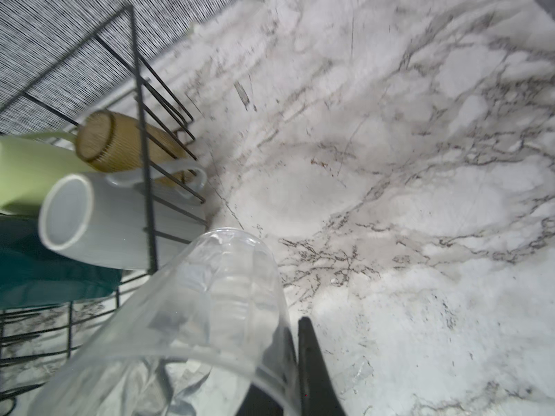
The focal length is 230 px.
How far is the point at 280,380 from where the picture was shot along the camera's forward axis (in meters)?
0.067

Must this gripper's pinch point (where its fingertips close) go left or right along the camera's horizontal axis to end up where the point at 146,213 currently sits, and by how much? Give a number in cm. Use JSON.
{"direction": "left", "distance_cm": 8.8}

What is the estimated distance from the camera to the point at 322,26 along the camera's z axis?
0.892 feet

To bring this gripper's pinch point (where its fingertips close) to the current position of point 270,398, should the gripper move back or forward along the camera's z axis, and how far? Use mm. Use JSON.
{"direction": "back", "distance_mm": 35}

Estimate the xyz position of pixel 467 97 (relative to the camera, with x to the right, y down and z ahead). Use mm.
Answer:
(173, -94, 199)

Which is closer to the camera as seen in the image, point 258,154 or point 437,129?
point 437,129

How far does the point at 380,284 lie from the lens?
20.1cm

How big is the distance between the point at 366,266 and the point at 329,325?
0.198 ft

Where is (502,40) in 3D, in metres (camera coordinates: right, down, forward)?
(0.205, -0.143, 0.195)

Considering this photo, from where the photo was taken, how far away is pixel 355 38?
0.252 metres

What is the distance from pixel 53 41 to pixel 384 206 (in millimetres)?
535

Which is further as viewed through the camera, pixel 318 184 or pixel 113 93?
pixel 113 93

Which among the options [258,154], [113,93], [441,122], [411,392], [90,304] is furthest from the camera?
[113,93]

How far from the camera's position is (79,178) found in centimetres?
17.5

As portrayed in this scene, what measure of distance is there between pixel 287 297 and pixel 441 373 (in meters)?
0.133

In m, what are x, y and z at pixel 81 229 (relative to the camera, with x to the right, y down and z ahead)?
(-0.131, 0.013, 0.164)

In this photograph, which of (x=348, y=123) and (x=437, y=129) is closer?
(x=437, y=129)

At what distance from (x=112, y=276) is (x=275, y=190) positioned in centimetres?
20.0

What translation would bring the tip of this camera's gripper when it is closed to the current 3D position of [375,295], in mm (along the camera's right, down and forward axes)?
(81, 24, 105)

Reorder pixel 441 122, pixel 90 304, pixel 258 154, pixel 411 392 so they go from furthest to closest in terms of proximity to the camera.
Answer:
pixel 90 304
pixel 258 154
pixel 441 122
pixel 411 392

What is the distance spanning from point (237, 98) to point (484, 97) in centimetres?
26.1

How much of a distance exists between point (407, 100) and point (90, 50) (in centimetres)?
49.3

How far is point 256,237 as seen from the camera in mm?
252

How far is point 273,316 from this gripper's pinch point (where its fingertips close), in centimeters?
1.9

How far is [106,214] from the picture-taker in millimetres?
171

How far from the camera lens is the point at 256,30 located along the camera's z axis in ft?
1.022

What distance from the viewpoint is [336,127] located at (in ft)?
0.793
